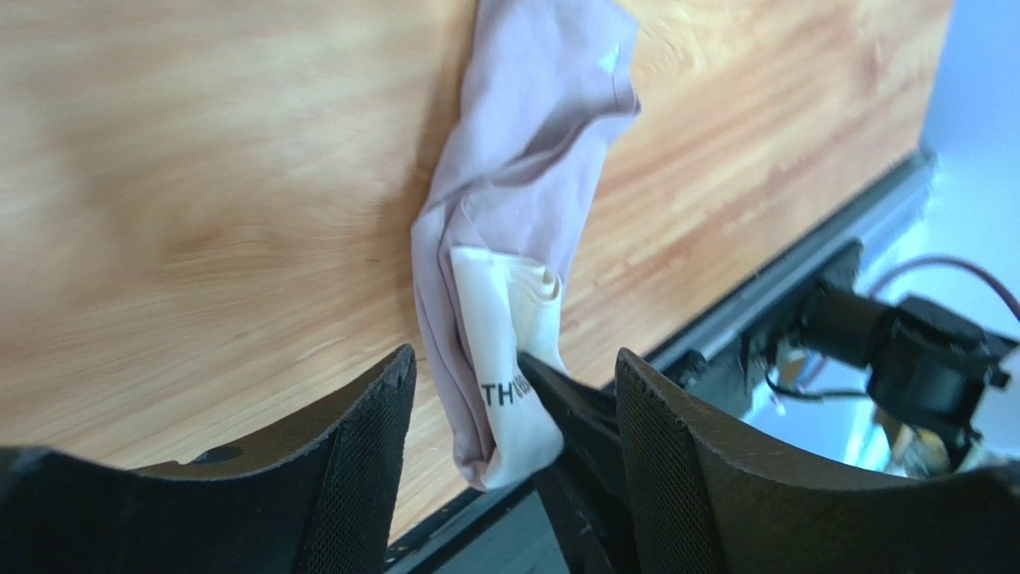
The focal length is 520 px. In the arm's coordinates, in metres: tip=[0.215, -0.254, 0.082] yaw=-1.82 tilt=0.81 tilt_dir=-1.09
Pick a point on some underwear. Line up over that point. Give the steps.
Underwear: pixel (527, 131)
Where the gripper would land: (453, 318)
Error right in the image ≈ 0.055 m
Error up in the image ≈ 0.056 m
Image right, in the arm's axes = (cos(yaw), sin(yaw)) = (cos(-1.82), sin(-1.82)) = (-0.247, -0.969)
Image up, in the arm's axes = (-sin(yaw), cos(yaw)) = (0.969, -0.247)
Move = error right × image right + error up × image up = 0.055 × (-0.247, -0.969) + 0.056 × (0.969, -0.247) = (0.041, -0.067) m
Target = tip + move = (0.215, -0.254) + (0.041, -0.067) = (0.256, -0.321) m
Distance to move = √(0.041² + (-0.067)²) = 0.079 m
Already lined up (within 0.02 m)? 0.079 ≥ 0.02, so no
